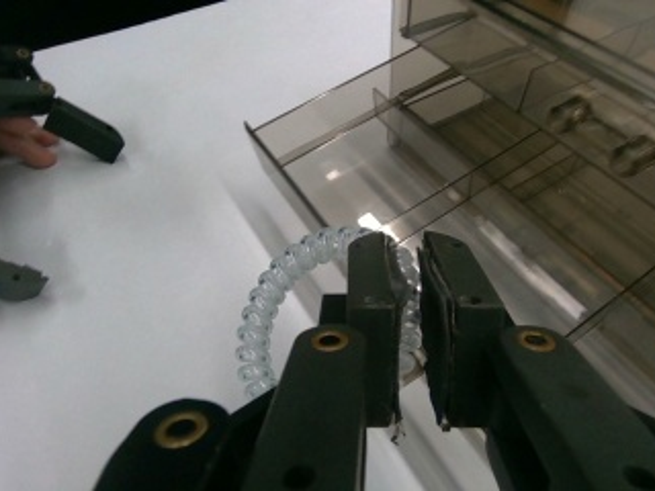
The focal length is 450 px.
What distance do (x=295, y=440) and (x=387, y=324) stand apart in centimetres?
2.8

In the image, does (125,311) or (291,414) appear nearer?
(291,414)

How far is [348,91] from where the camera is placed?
213 millimetres

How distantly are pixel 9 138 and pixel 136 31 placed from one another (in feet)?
0.523

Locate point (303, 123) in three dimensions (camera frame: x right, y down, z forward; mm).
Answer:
(-11, -57, 212)

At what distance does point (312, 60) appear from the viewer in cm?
33.2

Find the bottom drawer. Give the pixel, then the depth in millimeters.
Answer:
(363, 154), 267 millimeters

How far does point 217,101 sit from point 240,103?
0.016m

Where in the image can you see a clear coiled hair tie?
(271,297)

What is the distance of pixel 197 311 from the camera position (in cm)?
21.3

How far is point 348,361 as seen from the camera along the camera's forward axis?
6.6 cm

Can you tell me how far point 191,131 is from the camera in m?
0.294

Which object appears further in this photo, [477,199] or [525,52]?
[477,199]

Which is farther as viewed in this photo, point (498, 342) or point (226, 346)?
point (226, 346)

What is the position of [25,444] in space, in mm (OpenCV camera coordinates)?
(-118, 78, 184)

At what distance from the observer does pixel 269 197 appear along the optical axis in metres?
0.253

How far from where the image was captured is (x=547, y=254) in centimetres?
21.1

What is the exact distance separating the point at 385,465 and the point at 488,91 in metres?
0.152

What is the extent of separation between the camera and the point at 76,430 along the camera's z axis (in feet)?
0.608
